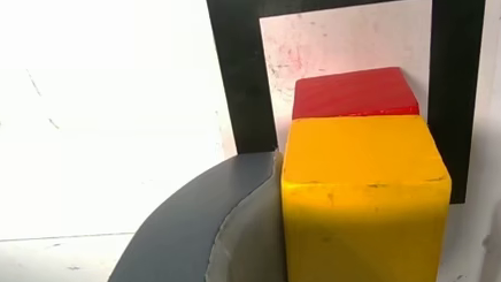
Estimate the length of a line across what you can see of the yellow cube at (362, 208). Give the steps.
Actual size ≈ 3.9 cm
Endpoints: (283, 208), (447, 208)
Size in the image = 447 − 283 = 164 px
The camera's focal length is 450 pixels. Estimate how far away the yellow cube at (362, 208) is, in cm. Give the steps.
Distance = focal length × actual size ÷ size in the image = 450 × 3.9 ÷ 164 = 10.7 cm
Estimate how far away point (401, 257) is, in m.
0.113
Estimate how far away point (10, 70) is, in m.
0.180
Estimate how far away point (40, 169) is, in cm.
20.5
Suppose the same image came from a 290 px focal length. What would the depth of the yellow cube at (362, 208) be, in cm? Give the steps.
Distance = focal length × actual size ÷ size in the image = 290 × 3.9 ÷ 164 = 6.9 cm
